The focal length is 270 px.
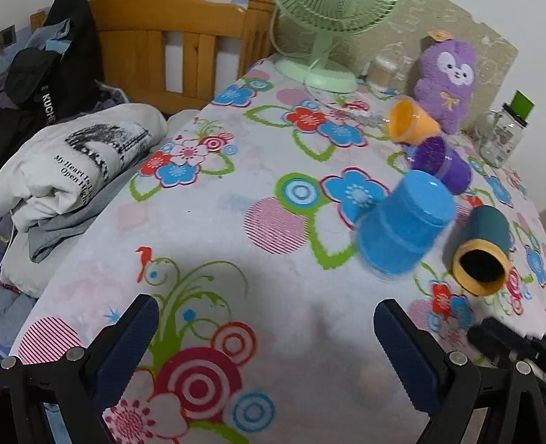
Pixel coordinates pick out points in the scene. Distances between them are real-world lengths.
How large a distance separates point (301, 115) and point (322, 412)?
35.9cm

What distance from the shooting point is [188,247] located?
206 mm

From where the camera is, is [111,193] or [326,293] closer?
[326,293]

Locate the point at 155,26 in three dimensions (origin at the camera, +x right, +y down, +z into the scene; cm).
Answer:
(-30.3, -51.4, 52.5)

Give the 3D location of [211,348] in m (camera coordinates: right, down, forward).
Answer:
(-0.040, 0.084, 0.163)

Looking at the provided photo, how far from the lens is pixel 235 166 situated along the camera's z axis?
27.4 centimetres

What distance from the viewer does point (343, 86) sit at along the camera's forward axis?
46.3cm

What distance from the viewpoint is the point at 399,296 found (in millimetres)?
215

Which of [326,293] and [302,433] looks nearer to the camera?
[302,433]

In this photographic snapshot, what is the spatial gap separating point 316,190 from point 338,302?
0.121 metres

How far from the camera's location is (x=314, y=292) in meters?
0.204

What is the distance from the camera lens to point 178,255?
0.655ft

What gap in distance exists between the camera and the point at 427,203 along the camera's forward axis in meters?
0.176

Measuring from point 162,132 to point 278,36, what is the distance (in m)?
0.354

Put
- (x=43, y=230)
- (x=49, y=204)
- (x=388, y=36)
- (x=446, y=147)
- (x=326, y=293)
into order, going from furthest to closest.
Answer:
1. (x=388, y=36)
2. (x=43, y=230)
3. (x=49, y=204)
4. (x=446, y=147)
5. (x=326, y=293)

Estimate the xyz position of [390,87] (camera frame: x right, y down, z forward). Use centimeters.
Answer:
(28.7, -32.4, 55.2)

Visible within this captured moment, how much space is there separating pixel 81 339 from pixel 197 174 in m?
0.184

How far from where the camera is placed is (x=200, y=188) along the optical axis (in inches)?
9.76

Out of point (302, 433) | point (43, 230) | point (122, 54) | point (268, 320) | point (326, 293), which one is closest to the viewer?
point (302, 433)

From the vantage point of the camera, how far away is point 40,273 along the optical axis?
305 mm

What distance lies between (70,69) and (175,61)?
1.003ft

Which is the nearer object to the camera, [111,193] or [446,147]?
[446,147]

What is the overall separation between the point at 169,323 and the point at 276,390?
0.085m
